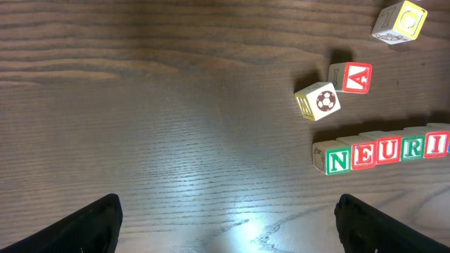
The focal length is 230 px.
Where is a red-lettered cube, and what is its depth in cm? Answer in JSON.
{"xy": [349, 74], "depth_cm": 23.0}
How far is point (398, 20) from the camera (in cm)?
22.6
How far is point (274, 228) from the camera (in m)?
0.284
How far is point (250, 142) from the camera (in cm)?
26.1
